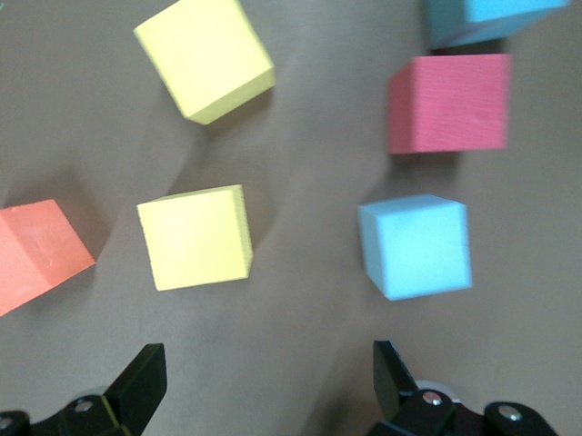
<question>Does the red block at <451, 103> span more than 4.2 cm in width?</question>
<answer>yes</answer>
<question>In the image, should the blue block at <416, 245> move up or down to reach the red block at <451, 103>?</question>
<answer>up</answer>
